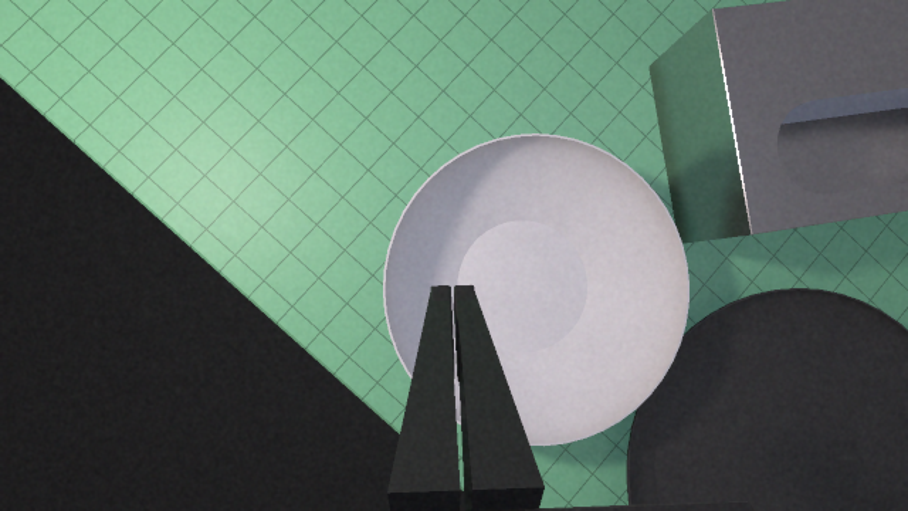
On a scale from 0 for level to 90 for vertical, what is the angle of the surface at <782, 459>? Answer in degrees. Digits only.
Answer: 0
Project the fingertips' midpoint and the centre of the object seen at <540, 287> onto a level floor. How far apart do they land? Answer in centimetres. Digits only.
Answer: 6
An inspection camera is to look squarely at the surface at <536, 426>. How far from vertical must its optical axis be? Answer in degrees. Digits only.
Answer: 57
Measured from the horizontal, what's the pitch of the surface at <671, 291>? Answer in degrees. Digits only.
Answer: 62
